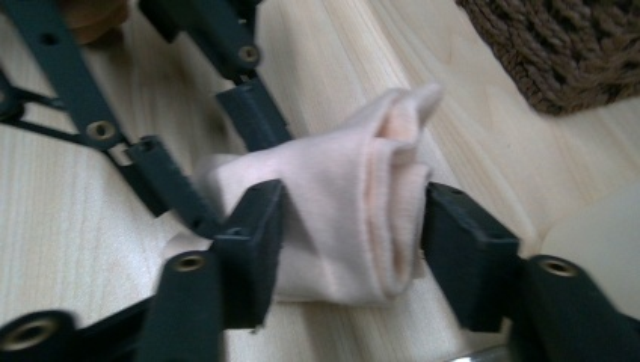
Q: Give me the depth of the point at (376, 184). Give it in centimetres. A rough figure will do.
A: 9 centimetres
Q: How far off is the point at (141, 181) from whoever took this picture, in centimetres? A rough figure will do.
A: 10 centimetres
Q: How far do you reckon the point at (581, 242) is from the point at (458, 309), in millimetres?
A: 73 millimetres
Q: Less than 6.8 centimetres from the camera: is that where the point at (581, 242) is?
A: Nope
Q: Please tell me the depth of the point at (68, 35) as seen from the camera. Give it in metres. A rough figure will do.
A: 0.08 metres
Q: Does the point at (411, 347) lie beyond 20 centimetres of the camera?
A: Nope
